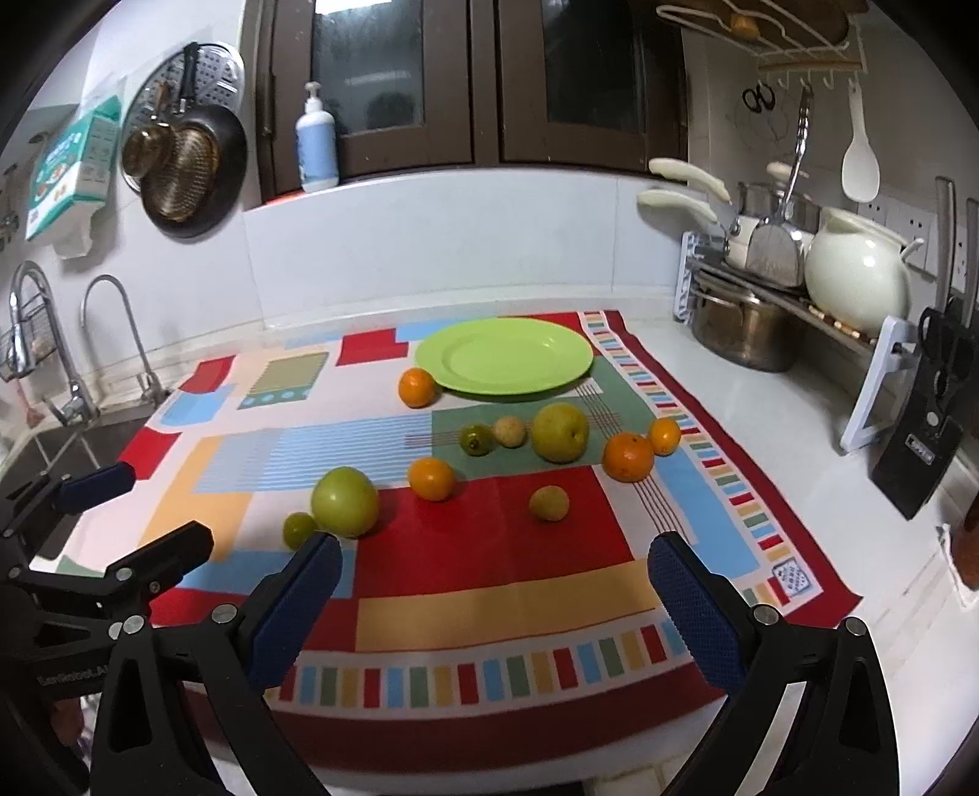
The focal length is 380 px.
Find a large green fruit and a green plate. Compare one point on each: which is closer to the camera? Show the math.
Large green fruit: pixel (344, 501), depth ≈ 23.3 cm
Green plate: pixel (491, 355), depth ≈ 48.6 cm
Comparison: 23.3 < 48.6
Closer to the camera: large green fruit
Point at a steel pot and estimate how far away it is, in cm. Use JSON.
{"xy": [752, 332], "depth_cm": 43.6}
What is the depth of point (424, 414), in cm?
38.6
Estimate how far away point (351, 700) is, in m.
0.155
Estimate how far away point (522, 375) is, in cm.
43.7
